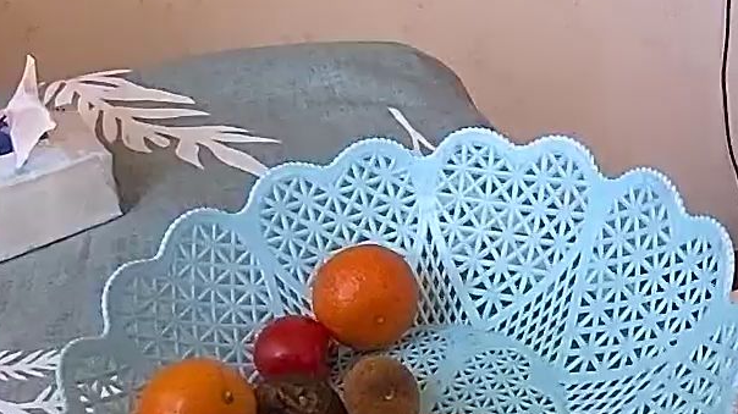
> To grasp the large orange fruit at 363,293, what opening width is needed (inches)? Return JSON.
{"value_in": 1.5}
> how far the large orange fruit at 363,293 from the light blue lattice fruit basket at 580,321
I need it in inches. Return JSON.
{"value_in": 3.1}
